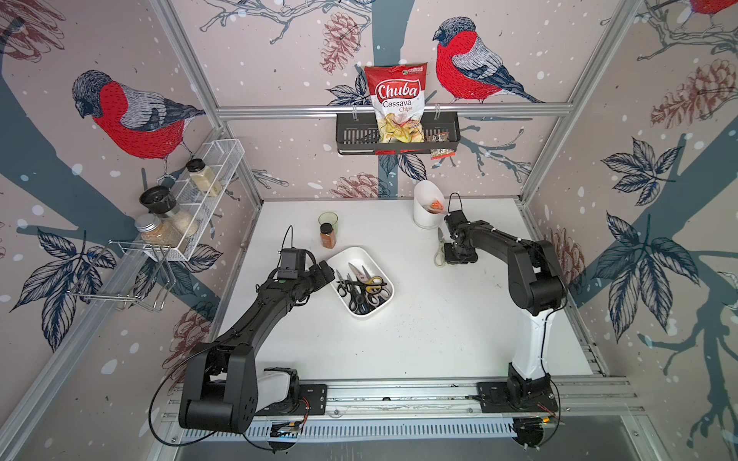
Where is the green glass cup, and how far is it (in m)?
(326, 217), 1.096 m
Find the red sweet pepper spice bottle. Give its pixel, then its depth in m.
(328, 235), 1.014 m
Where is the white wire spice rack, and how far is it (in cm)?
(197, 197), 80.6 cm
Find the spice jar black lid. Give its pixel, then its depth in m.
(202, 175), 0.744 m
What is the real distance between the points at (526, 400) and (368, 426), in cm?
39.8
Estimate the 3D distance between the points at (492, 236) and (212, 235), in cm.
89.5
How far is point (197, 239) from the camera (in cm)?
70.3
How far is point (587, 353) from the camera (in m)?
0.843
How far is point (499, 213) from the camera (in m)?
1.190
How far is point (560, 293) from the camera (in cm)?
56.6
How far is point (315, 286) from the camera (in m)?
0.799
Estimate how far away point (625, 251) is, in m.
0.774
